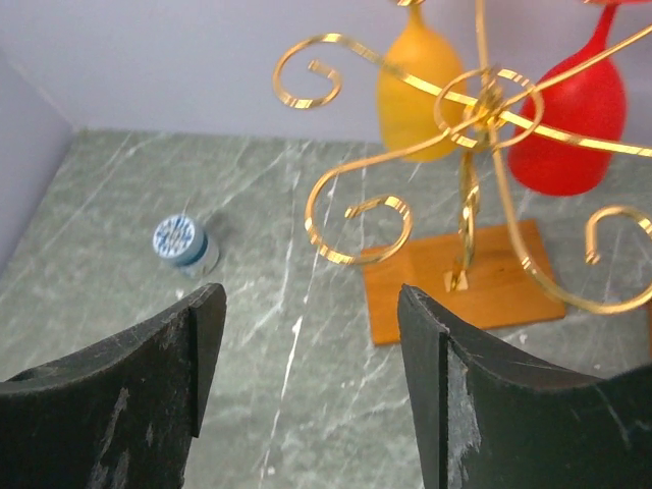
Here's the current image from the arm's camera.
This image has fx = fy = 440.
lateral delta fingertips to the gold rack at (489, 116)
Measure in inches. 3.7 inches right
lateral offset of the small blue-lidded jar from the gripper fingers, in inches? 6.8 inches left
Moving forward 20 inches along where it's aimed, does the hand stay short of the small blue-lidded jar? no
